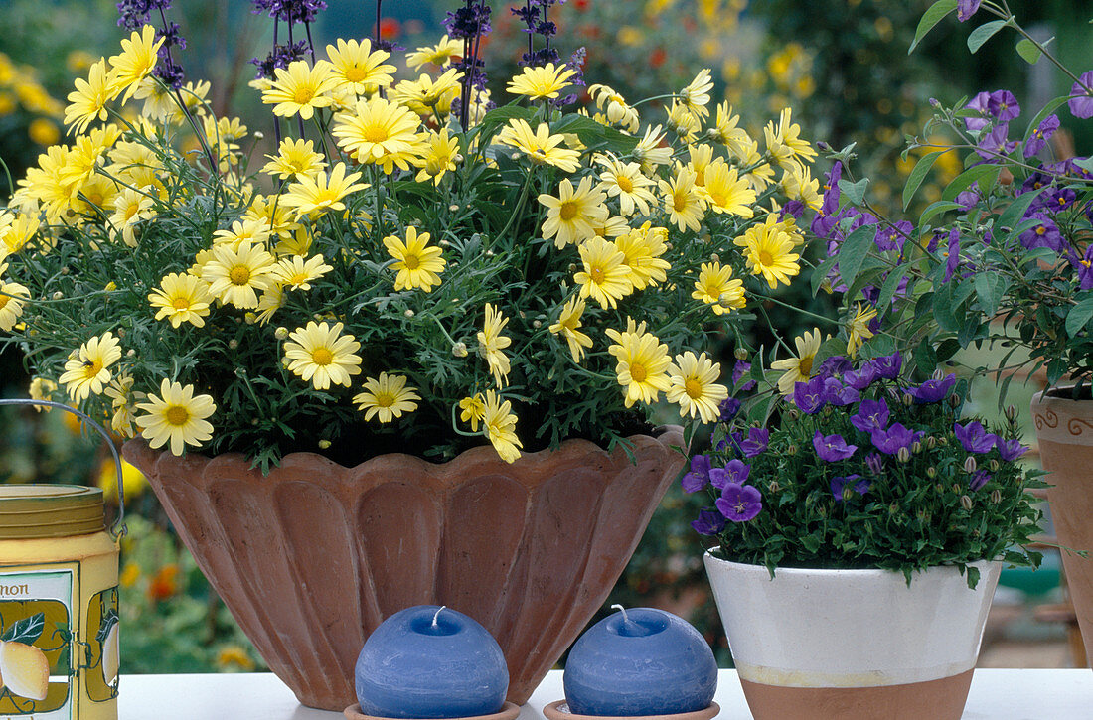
The range from the camera to the terracotta pot at pixel x=413, y=546 is 36.6 inches.
The camera's distance to the pot rim at pixel x=837, y=570 comes out to 34.2 inches.
Seen from the camera, the yellow daisy flower at pixel x=376, y=131 lies at a depth of 33.7 inches.
Seen from the camera, the surface at x=133, y=334 lies at a depth of 35.1 inches.
